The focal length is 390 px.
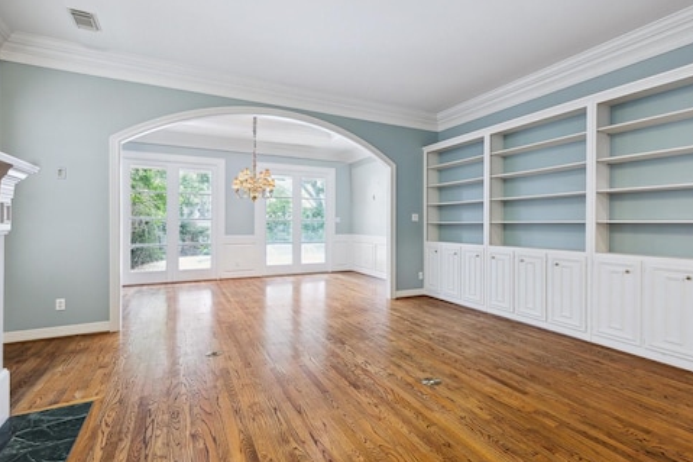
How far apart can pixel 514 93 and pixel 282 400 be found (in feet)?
14.5

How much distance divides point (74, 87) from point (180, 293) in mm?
3650

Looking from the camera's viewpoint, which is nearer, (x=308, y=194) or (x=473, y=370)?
(x=473, y=370)

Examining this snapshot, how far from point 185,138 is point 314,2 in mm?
5780

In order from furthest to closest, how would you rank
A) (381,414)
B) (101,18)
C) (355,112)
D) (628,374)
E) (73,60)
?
(355,112) → (73,60) → (101,18) → (628,374) → (381,414)

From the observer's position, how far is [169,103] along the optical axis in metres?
4.80

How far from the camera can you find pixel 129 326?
488 cm

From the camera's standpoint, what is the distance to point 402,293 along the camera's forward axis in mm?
6193

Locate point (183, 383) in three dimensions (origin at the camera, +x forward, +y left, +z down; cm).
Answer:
(312, 119, 113)

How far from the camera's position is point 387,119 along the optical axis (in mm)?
5978

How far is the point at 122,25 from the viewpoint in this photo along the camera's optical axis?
12.5ft

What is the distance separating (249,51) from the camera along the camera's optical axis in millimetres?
4192

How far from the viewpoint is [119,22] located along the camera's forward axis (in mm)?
3751

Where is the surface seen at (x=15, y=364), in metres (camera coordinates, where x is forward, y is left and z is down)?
(3.70, 2.76, 1.12)

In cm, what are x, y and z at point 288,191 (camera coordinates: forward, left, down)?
(935, 129, -92)

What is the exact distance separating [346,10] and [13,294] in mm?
4223

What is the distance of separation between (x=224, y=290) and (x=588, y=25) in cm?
652

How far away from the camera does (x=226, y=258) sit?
28.5 feet

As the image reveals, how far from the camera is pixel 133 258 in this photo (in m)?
8.05

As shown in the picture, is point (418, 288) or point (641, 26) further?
point (418, 288)

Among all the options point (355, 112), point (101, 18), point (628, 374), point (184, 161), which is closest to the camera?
point (628, 374)

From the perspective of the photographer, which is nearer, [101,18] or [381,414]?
[381,414]

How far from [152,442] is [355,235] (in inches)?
304
